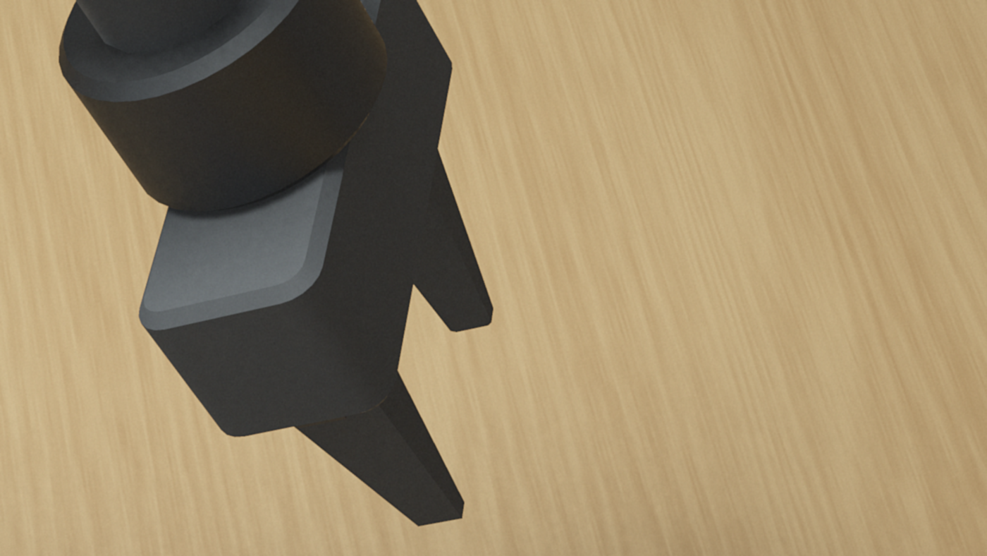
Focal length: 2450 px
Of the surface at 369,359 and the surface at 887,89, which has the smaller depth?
surface at 369,359
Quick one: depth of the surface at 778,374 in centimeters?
92.3
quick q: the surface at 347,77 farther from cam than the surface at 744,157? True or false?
false
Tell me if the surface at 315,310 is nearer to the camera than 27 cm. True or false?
false
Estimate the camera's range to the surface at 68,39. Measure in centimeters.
55.4
